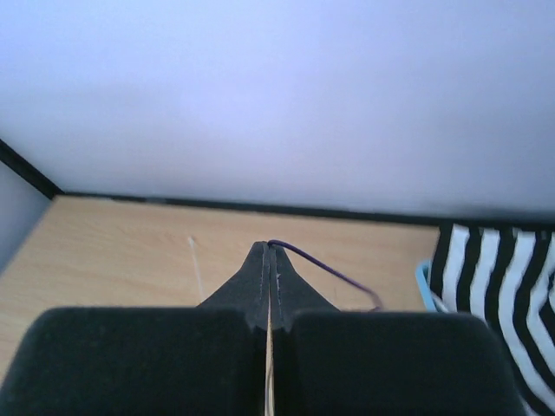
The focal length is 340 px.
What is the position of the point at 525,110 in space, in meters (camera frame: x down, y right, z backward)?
(-0.117, 0.289, -0.395)

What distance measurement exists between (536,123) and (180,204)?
648mm

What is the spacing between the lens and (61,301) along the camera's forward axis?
672 mm

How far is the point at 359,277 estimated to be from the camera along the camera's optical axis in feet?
1.801

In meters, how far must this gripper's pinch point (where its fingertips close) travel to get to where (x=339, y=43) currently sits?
0.319

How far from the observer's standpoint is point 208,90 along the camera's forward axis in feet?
1.594

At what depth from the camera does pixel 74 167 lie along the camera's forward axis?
2.549 ft

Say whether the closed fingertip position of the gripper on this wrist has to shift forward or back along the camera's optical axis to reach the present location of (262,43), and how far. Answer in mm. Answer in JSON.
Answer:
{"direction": "forward", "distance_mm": 255}

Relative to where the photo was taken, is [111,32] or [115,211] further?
[115,211]

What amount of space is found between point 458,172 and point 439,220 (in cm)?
11.2

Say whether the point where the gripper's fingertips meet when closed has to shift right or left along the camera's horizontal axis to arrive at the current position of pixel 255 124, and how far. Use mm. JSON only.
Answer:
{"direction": "left", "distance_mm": 32}

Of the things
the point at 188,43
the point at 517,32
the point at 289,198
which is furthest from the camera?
the point at 289,198

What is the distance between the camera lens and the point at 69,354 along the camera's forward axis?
0.098 feet

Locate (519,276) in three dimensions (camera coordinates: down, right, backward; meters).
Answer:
(0.085, 0.309, -0.434)

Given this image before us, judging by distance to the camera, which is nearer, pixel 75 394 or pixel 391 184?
pixel 75 394

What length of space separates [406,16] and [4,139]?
847 mm

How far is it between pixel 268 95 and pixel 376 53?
0.504ft

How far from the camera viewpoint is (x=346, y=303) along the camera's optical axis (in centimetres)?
53.0

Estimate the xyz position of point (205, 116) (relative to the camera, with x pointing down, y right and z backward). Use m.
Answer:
(-0.147, -0.116, -0.533)

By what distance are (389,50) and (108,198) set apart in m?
0.720

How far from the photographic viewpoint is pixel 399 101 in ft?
1.399

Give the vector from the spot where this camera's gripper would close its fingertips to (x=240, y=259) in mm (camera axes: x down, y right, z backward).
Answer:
(72, -66, -475)

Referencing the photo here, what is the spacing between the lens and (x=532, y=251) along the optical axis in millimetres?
421

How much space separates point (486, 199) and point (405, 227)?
12.9cm

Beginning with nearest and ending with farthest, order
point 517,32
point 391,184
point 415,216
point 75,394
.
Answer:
point 75,394, point 517,32, point 391,184, point 415,216

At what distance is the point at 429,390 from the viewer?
2.9 centimetres
